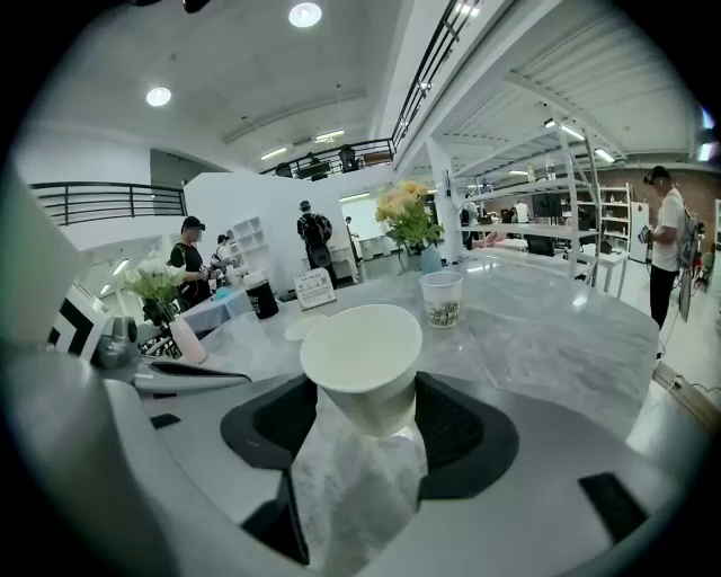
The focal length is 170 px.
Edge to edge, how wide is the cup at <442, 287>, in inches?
2.4 in.
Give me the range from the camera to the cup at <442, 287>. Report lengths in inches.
10.0 in.
